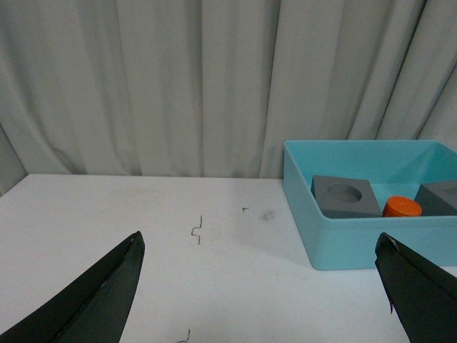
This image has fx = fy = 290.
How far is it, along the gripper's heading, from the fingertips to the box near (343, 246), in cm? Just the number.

20.4

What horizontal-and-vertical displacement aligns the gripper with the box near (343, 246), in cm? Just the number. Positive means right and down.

14.5, 20.3

